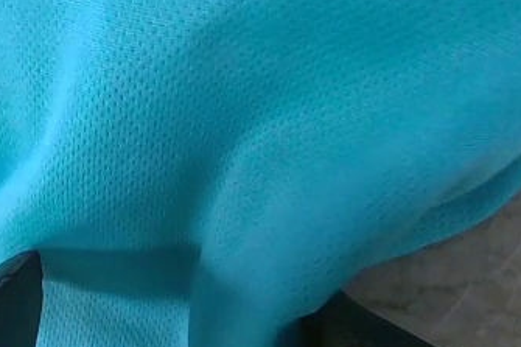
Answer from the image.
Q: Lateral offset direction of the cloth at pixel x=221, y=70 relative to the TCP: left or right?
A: Right
